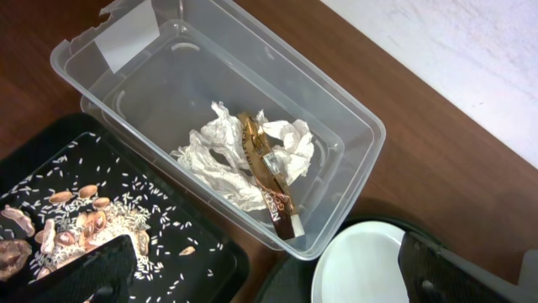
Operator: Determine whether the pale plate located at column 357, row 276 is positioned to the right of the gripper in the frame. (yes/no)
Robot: yes
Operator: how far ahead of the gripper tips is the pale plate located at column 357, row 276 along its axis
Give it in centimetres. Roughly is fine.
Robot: approx. 19 centimetres
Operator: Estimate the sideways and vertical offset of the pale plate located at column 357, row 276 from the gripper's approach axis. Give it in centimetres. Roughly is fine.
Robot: 12 centimetres to the right; 24 centimetres down
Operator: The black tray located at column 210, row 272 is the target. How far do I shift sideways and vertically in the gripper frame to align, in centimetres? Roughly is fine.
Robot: 7 centimetres to the left; 20 centimetres down
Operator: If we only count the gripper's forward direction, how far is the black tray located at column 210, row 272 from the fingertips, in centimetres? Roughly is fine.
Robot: approx. 16 centimetres
